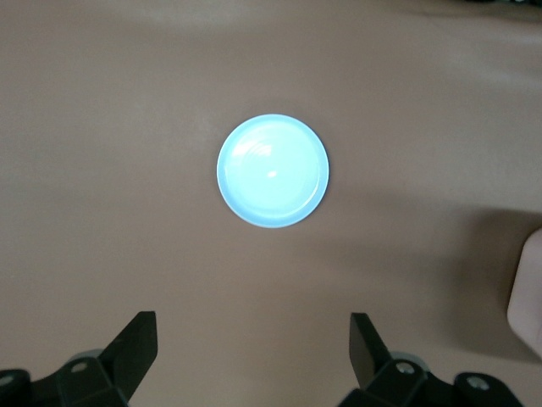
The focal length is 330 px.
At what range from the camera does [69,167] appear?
59.0 centimetres

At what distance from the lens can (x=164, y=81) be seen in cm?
55.8

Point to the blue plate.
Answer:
(273, 170)

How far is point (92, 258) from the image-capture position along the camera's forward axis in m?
0.61

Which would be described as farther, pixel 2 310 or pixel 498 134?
pixel 2 310

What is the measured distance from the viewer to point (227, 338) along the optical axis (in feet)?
1.99

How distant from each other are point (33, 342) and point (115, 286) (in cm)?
21.4

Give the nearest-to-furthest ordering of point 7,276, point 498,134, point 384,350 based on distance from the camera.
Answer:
point 384,350 < point 498,134 < point 7,276

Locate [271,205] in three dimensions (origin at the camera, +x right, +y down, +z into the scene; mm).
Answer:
(-4, -3, 563)

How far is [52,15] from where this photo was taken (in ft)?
1.84

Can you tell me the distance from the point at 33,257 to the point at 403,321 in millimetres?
694

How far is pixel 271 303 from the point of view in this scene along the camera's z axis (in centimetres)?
59.0

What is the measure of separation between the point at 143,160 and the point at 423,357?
606 mm

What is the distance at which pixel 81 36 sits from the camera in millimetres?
560

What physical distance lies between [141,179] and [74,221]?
0.15 metres

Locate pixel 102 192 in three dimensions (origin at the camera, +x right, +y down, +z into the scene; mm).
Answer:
(-311, -26, 591)

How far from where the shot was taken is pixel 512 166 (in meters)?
0.53

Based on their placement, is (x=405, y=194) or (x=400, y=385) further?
(x=405, y=194)
